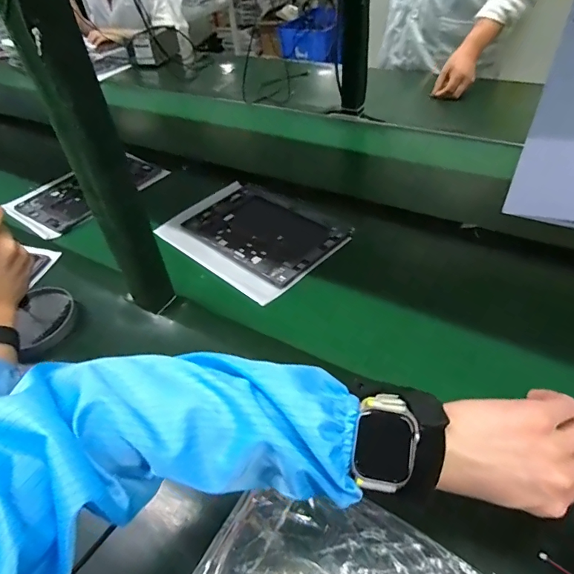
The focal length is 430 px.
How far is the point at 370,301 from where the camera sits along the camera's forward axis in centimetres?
66.0

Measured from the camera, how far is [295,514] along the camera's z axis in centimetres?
40.5

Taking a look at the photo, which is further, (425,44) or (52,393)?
(425,44)

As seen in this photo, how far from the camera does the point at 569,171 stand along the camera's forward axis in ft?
1.64

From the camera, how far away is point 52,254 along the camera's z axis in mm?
727

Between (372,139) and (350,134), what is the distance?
66 mm

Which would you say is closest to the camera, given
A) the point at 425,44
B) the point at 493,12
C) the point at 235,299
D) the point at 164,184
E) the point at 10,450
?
the point at 10,450

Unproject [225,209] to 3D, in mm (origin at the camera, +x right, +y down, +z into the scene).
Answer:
(-116, -145, 802)

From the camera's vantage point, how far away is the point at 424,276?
2.198 feet

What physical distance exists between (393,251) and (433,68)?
2.881ft

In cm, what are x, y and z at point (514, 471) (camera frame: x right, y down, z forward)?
(15.1, 12.3, 28.6)

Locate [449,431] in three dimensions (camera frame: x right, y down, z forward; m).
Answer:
(0.110, 0.098, 0.292)

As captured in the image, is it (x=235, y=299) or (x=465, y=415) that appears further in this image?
(x=235, y=299)

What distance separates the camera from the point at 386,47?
138.6 cm

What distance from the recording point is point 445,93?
42.01 inches

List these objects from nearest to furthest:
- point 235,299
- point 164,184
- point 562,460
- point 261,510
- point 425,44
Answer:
point 562,460
point 261,510
point 235,299
point 164,184
point 425,44

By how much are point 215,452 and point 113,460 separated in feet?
0.21

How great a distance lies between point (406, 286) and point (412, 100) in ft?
2.89

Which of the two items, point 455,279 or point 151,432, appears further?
point 455,279

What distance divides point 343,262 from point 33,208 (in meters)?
0.65

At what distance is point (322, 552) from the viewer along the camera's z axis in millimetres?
381

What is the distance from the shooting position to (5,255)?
1.653 feet

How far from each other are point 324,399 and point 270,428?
0.130 feet
